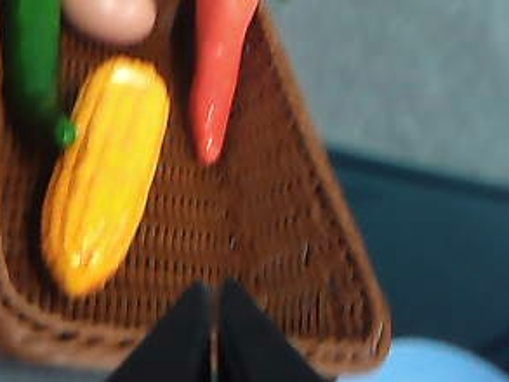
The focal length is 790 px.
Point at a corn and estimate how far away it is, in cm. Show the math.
Pixel: (103, 176)
Endpoints: (60, 163), (149, 192)
Size in the image = √((149 − 60)² + (192 − 163)²) = 94 px
Real size ≈ 4.2 cm
Depth = focal length × real size / size in the image = 790 × 4.2 / 94 = 35.3 cm
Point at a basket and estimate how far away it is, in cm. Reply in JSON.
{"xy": [261, 219], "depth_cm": 42.6}
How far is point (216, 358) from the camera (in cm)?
10.9
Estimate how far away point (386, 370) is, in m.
0.416
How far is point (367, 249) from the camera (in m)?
0.500
